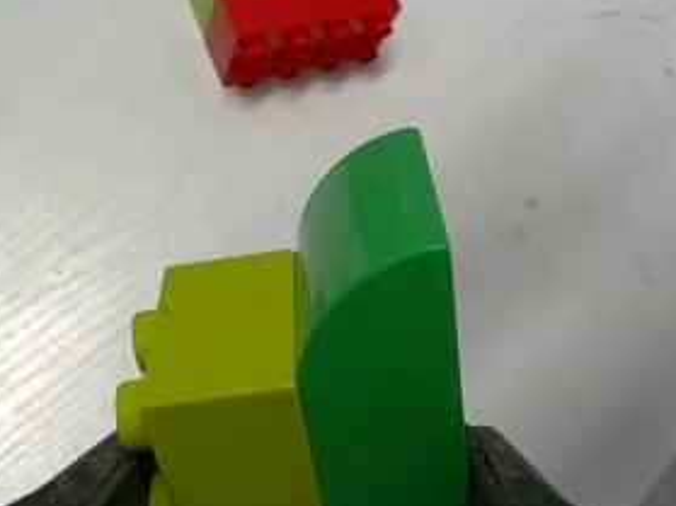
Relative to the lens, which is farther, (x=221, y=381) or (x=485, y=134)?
(x=485, y=134)

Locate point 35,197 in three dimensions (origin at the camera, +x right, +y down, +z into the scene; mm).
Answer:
(-100, -18, 317)

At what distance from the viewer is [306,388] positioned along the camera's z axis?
0.367ft

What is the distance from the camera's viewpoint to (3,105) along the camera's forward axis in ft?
1.070

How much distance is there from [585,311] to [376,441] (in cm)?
26.0

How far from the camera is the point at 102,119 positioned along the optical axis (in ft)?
1.097

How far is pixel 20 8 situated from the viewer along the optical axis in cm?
34.1

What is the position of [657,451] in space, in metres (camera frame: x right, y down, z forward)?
(0.120, 0.074, 0.349)

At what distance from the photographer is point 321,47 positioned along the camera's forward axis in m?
0.348

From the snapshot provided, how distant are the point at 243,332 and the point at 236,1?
230 mm

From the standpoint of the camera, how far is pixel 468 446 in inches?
5.01

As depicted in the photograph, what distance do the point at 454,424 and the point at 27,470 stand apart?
20.6 cm

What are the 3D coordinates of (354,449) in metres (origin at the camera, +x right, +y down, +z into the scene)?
(0.002, 0.024, 0.117)

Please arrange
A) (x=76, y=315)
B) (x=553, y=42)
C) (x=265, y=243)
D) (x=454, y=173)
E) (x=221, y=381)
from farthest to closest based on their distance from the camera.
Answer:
(x=553, y=42) > (x=454, y=173) > (x=265, y=243) > (x=76, y=315) > (x=221, y=381)

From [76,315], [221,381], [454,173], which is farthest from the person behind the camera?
[454,173]

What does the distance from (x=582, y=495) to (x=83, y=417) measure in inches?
6.91

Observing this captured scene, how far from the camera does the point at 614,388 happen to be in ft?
1.158

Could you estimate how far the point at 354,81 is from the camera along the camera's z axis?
369 millimetres

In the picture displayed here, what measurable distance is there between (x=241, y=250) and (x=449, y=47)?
125 millimetres

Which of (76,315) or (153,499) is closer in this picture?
(153,499)

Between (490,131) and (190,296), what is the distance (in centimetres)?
26.7

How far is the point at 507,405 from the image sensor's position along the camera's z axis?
0.338 meters

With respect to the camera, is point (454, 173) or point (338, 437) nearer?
point (338, 437)
